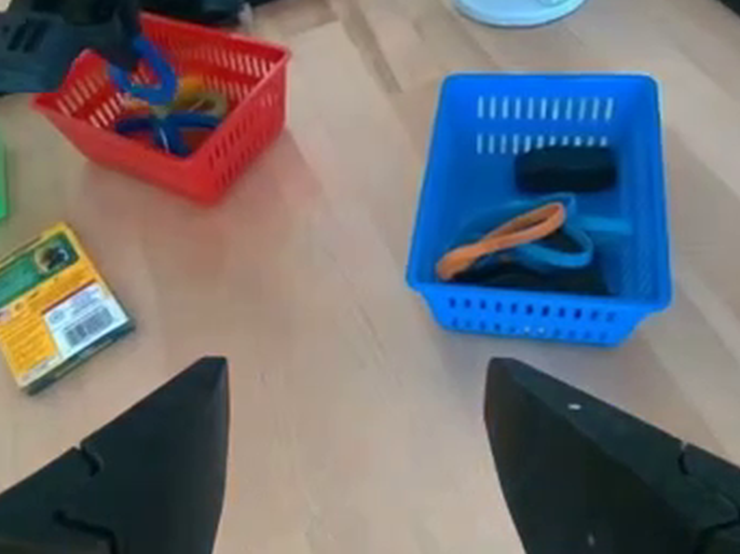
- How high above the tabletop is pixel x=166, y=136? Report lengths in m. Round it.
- 0.02 meters
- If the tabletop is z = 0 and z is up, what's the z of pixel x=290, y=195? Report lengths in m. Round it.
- 0.00 meters
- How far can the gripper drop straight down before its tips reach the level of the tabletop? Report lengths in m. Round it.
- 0.23 meters
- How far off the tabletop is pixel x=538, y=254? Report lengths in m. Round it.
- 0.03 meters
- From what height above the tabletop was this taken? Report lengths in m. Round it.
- 0.33 meters
